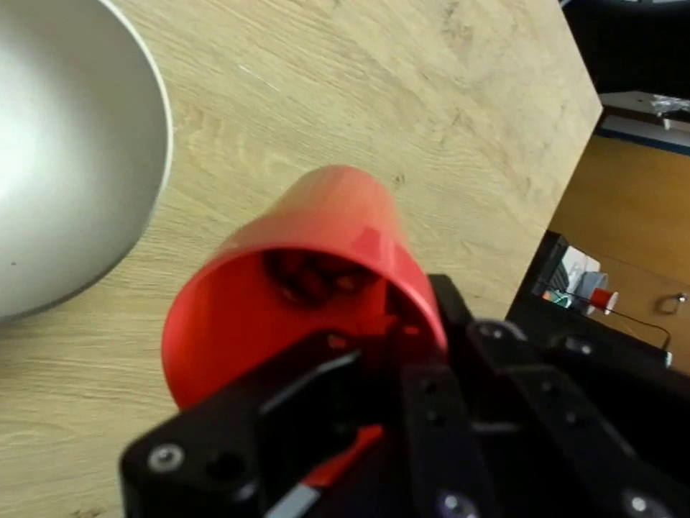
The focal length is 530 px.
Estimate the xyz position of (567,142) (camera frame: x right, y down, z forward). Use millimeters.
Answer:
(352, -184, 863)

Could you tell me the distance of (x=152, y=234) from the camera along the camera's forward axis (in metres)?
0.343

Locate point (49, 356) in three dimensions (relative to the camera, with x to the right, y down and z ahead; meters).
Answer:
(-0.185, 0.061, 0.318)

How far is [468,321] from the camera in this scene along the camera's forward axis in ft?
0.450

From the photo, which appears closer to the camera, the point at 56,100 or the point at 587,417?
the point at 587,417

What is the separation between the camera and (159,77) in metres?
0.230

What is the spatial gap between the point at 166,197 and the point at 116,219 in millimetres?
86

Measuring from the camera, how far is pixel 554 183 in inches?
34.73

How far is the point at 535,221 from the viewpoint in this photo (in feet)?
2.883

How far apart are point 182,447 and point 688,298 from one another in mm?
3428

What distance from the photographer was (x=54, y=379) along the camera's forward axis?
325 millimetres

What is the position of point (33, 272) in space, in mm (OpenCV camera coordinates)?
(-150, 6, 245)

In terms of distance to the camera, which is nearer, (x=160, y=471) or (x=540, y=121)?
(x=160, y=471)

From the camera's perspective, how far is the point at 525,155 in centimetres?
75.1

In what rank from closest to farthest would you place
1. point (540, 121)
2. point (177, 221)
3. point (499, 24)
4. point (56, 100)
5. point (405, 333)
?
point (405, 333) → point (56, 100) → point (177, 221) → point (499, 24) → point (540, 121)

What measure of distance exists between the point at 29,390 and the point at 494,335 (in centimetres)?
30.4

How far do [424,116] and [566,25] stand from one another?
1.014 feet

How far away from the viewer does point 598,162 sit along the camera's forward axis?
333.0cm

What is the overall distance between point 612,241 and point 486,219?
283.6 centimetres

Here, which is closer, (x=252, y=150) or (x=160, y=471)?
(x=160, y=471)

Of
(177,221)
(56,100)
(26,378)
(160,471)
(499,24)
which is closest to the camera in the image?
(160,471)

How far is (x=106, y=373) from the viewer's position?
0.353 metres

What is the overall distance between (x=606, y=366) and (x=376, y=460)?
5.8 centimetres
